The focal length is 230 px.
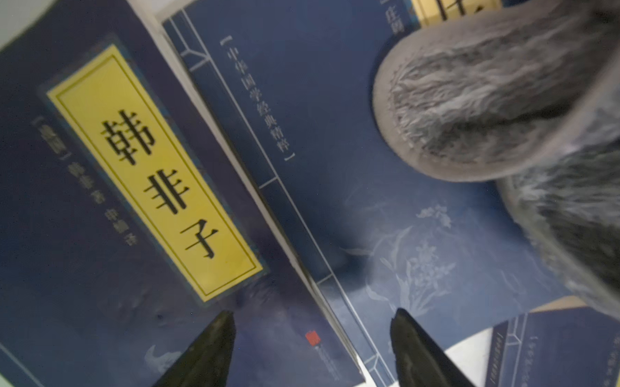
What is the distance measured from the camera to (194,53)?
0.300ft

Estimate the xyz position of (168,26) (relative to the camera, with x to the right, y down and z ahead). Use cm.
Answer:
(-5.4, -6.0, 9.0)

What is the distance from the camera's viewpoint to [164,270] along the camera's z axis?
0.106m

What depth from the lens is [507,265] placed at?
123 mm

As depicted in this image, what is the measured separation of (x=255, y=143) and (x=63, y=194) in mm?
78

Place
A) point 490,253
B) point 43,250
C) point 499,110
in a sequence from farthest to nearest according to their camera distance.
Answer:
point 490,253, point 43,250, point 499,110

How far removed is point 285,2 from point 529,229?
4.92 inches

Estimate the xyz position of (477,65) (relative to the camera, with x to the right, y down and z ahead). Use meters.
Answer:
(0.059, -0.042, 0.080)

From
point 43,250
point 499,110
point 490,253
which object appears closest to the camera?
point 499,110

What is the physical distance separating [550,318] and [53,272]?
25.1cm

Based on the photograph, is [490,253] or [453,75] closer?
[453,75]

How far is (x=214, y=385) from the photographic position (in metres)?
0.081

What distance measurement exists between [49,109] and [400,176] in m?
0.142

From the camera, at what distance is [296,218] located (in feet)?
0.367

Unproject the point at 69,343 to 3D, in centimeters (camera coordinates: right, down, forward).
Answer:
(-10.9, 6.4, 11.0)

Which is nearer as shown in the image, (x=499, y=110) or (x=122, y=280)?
(x=499, y=110)

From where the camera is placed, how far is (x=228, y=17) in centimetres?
8.9

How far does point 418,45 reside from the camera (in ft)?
0.282

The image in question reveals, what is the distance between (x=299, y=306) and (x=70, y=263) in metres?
0.100

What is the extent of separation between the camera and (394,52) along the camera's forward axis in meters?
0.089

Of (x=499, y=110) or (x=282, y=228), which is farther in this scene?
(x=282, y=228)

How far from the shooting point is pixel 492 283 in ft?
0.412
